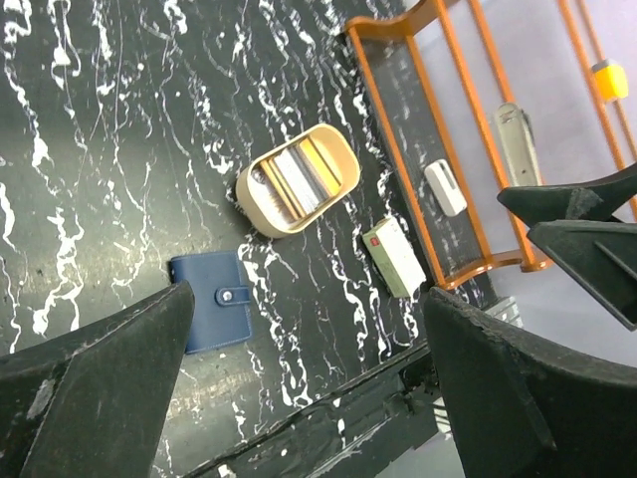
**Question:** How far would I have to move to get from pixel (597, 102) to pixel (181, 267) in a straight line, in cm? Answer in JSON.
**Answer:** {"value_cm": 58.3}

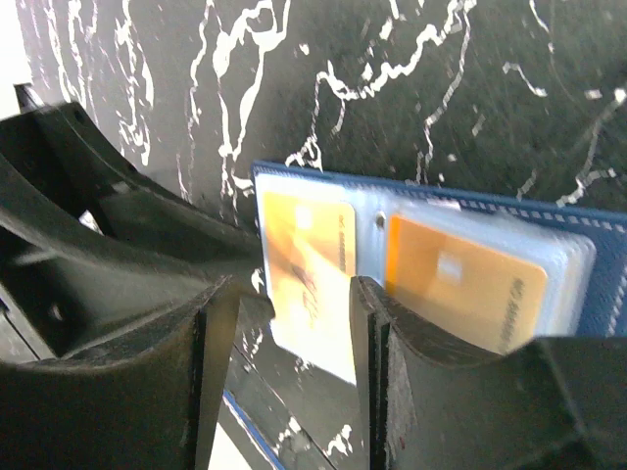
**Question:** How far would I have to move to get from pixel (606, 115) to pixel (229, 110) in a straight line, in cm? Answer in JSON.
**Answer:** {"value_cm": 16.0}

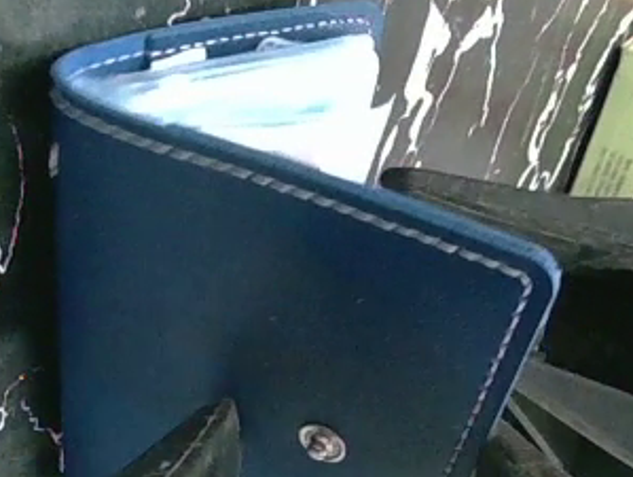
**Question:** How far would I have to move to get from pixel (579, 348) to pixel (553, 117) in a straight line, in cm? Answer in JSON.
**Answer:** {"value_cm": 16.3}

